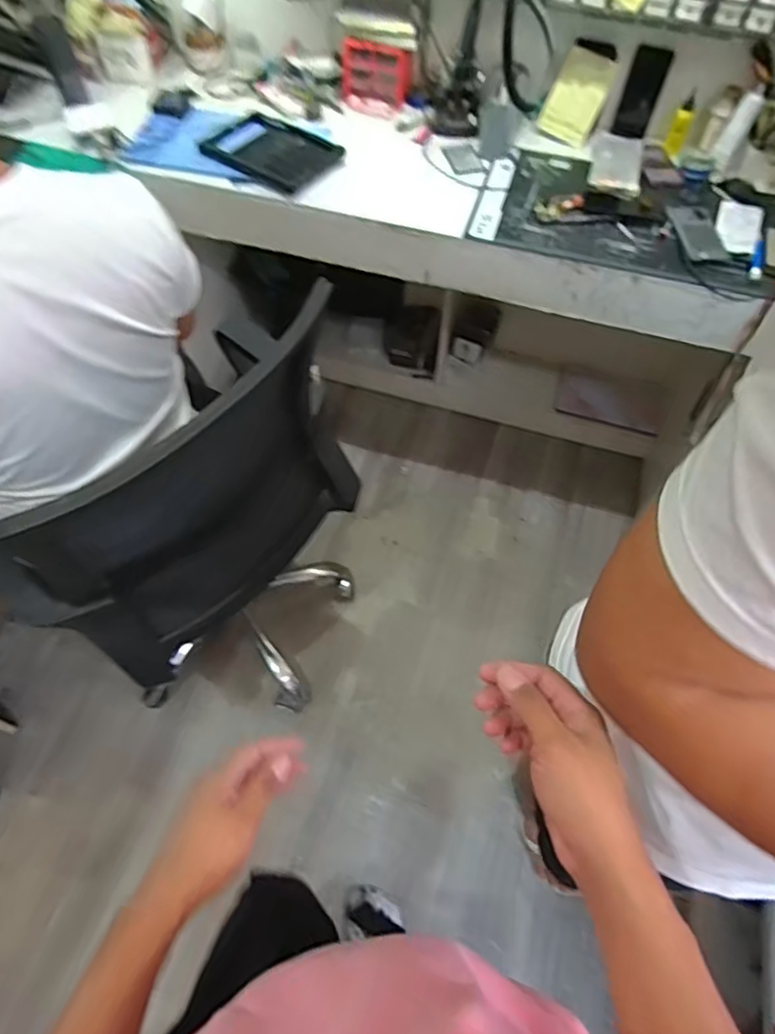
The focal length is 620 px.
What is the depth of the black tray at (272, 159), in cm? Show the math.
Endpoints: (199, 146), (344, 153)
True size ≈ 28.9 cm
Size in pixels = sqrt((344 - 199)^2 + (153 - 146)^2) = 145 px
Distance = focal length * true size / size in pixels = 620 * 28.9 / 145 = 123.6 cm
